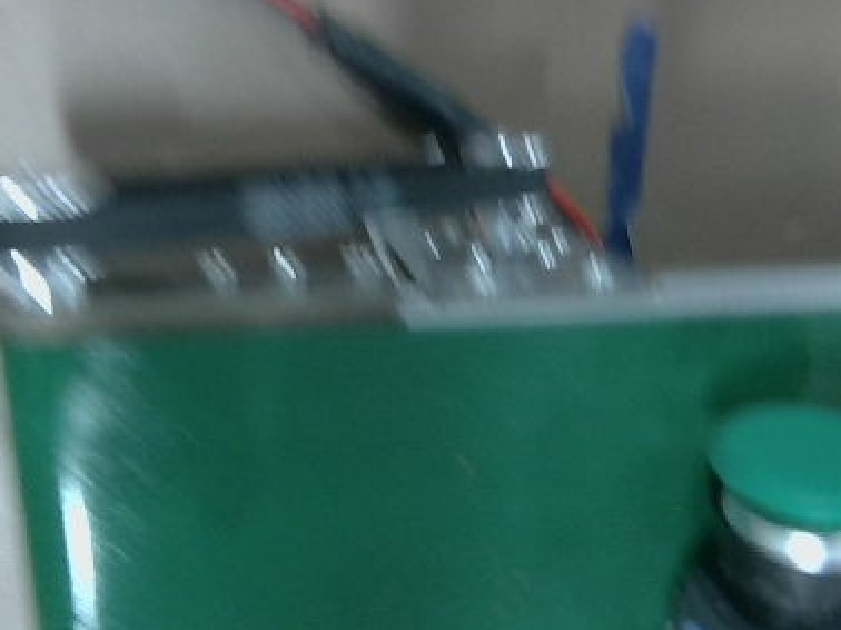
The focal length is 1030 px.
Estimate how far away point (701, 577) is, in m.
0.23
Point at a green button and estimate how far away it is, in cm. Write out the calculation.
Position in the image: (810, 466)
Edge pixels: (802, 529), (829, 409)
Apparent size = sqrt((829 - 802)**2 + (529 - 409)**2) = 123 px
Real size ~ 2.7 cm
Depth = focal length * real size / apparent size = 1030 * 2.7 / 123 = 22.6 cm
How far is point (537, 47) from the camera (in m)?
0.26
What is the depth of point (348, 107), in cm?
26.0
